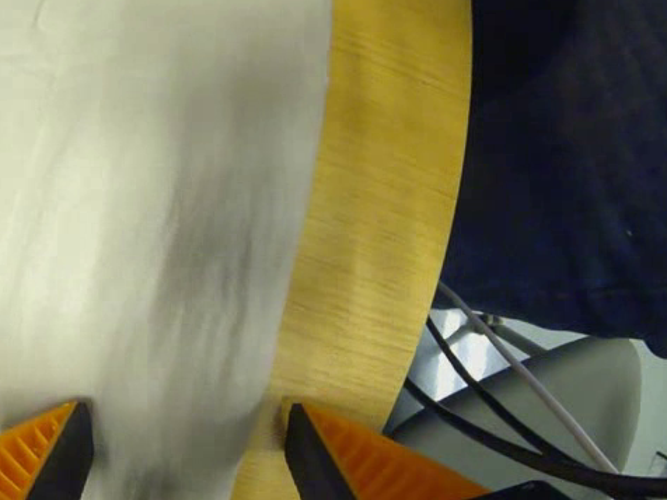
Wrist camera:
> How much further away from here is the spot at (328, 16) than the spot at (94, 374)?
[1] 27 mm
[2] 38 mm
2
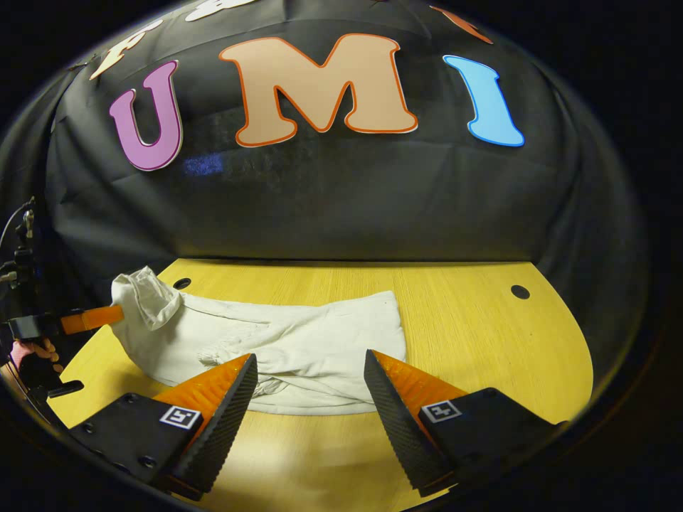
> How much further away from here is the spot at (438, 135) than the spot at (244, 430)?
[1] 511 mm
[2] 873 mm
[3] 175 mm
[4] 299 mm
3
